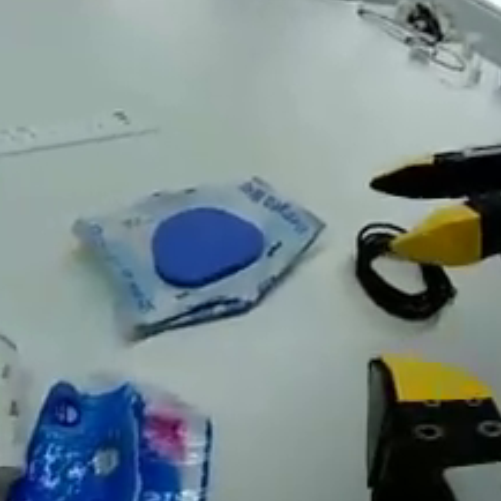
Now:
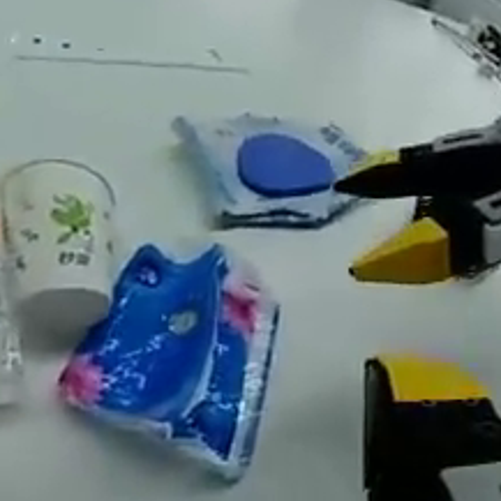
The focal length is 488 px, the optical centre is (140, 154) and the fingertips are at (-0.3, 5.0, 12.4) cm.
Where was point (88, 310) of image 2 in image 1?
[3, 477]
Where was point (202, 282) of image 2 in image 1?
[119, 419]
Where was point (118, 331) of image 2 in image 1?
[42, 478]
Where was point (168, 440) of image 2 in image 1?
out of view
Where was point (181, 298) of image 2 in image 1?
[101, 435]
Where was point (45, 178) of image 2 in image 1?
out of view
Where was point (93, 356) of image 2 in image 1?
out of view
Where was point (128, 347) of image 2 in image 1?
[54, 495]
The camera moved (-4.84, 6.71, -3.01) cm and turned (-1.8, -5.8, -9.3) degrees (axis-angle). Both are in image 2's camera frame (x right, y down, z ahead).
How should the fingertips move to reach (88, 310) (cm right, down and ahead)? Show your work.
Same point in image 1: (3, 477)
Lens distortion: too large to triangulate
Depth by eye ≈ 25.4 cm
Right of the camera ≈ -2.8 cm
Down from the camera ≈ 8.4 cm
From the fingertips = (right, down, depth) − fingertips = (-2.8, 8.4, 25.4) − (-0.3, 5.0, 12.4) = (-2.5, 3.4, 13.0) cm
Between the fingers? no
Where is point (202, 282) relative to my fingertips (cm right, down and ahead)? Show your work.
Same point in image 1: (119, 419)
Lens distortion: too large to triangulate
Depth by eye ≈ 29.2 cm
Right of the camera ≈ 3.8 cm
Down from the camera ≈ 7.9 cm
From the fingertips = (right, down, depth) − fingertips = (3.8, 7.9, 29.2) − (-0.3, 5.0, 12.4) = (4.1, 2.9, 16.8) cm
Between the fingers? no
